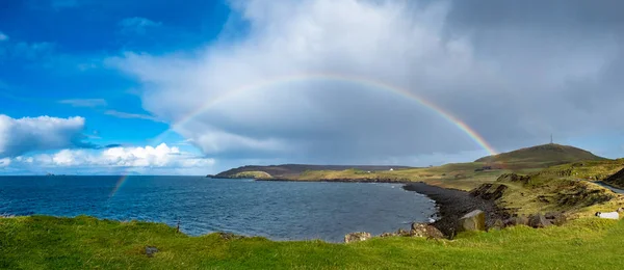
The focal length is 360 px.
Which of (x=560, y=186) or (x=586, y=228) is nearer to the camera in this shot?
(x=586, y=228)

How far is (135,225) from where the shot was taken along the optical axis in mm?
29562

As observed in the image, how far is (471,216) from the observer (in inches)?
1357

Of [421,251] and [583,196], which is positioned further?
[583,196]

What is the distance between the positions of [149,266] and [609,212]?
42.8 metres

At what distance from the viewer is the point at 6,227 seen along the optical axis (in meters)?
24.4

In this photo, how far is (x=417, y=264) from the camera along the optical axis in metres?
22.0

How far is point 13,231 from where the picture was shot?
78.8 ft

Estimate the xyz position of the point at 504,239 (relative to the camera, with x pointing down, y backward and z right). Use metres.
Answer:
(8.69, -30.31, 16.04)

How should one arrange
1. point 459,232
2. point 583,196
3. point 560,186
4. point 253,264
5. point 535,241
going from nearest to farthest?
point 253,264
point 535,241
point 459,232
point 583,196
point 560,186

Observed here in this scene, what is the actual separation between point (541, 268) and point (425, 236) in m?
13.4

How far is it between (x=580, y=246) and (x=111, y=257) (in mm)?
31964

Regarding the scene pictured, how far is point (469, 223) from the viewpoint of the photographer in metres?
34.2

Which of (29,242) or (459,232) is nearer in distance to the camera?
(29,242)

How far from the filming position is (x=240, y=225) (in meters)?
75.8

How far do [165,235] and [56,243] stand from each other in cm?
726

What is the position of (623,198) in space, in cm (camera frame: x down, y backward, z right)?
(771, -4397, 3756)

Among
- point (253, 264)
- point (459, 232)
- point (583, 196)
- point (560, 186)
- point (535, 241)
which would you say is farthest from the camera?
point (560, 186)

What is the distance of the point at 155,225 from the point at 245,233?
125ft

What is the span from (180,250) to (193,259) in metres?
2.31

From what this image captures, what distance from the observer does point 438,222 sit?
2938 inches

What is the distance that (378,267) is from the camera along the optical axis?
2117cm

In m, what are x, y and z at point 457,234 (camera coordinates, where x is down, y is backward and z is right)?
(9.37, -34.41, 13.69)
